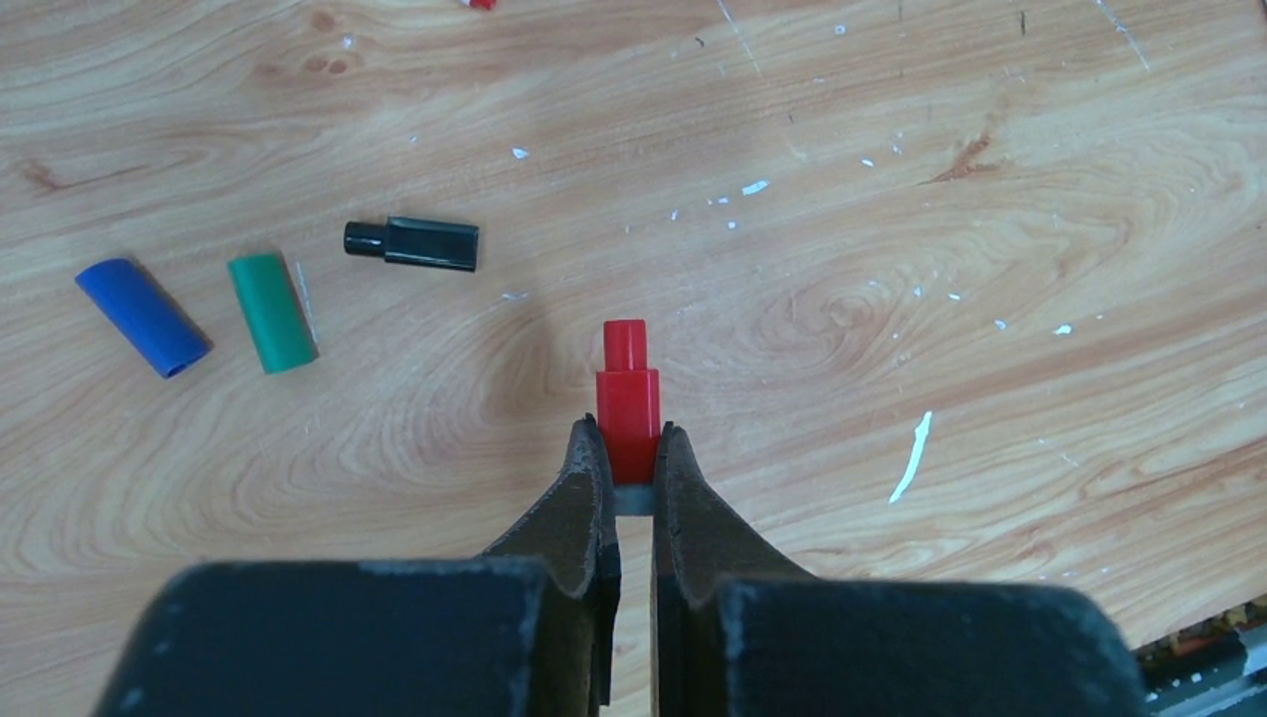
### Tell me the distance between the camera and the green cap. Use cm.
approximately 16.4 cm

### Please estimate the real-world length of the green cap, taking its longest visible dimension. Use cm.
approximately 3.0 cm

